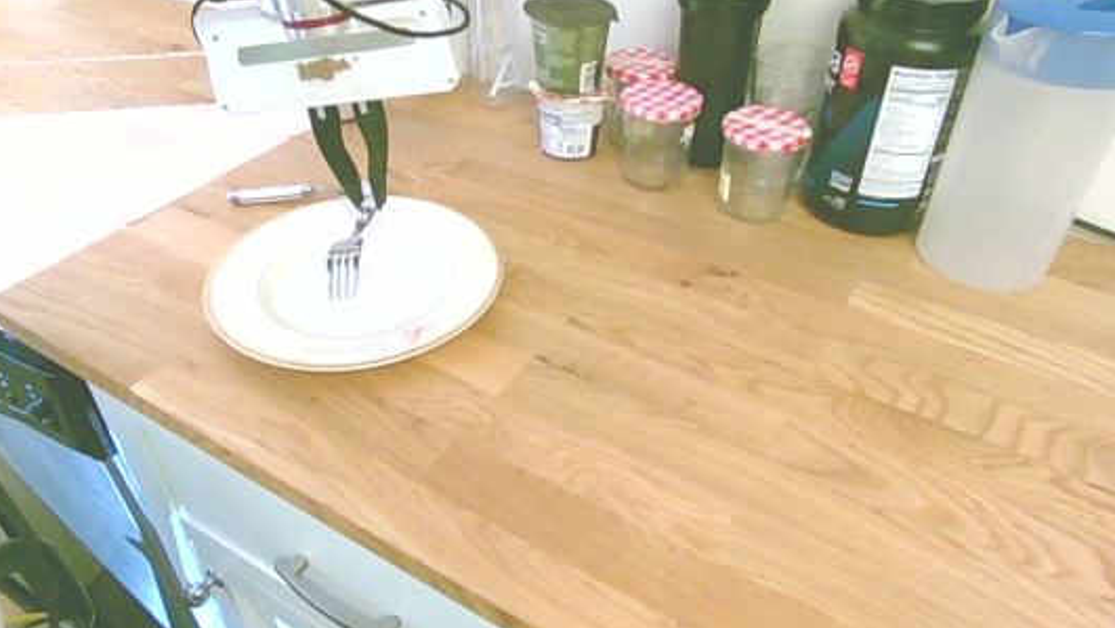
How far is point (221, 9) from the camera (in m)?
0.64
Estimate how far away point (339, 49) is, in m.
0.64
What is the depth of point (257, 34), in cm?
63.3
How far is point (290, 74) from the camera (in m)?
0.65
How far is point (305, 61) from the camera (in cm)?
64.2
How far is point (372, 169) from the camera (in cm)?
69.6
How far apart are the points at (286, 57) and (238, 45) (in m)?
0.04
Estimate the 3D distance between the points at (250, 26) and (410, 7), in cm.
12.7
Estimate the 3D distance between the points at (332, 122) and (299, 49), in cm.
6.3
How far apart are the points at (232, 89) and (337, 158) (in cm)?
9.6
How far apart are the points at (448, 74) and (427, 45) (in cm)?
2.7
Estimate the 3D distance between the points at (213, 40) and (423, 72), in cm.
16.3
